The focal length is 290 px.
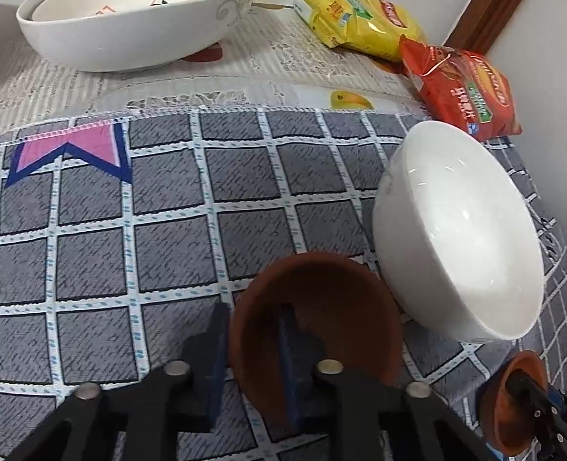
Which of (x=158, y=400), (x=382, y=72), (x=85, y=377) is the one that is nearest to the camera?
(x=158, y=400)

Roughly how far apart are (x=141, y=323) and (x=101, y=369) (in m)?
0.03

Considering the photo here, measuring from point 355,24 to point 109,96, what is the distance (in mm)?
227

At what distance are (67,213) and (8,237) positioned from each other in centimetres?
3.9

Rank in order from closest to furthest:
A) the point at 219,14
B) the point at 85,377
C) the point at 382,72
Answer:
the point at 85,377 → the point at 219,14 → the point at 382,72

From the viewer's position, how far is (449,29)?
1.283ft

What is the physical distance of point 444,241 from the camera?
16.3 centimetres

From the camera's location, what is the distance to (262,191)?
15.4cm

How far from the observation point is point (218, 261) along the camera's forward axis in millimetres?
133

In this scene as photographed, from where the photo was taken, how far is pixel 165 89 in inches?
6.48

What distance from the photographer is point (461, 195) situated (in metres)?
0.16

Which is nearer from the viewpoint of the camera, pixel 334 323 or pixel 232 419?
pixel 232 419

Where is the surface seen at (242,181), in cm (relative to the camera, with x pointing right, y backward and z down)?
(-2.1, -15.2, -2.6)

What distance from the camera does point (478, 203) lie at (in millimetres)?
160

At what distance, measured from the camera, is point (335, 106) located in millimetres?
197

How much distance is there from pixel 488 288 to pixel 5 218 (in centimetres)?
28.4

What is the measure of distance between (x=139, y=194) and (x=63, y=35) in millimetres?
112

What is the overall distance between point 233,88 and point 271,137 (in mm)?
47

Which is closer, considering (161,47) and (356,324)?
(356,324)

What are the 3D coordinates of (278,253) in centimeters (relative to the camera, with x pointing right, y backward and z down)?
(-0.2, -14.3, 1.1)

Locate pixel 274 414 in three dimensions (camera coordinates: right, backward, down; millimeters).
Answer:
(-2, -88, 64)

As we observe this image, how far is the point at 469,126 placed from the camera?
0.20 meters

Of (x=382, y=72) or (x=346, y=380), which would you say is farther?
(x=382, y=72)
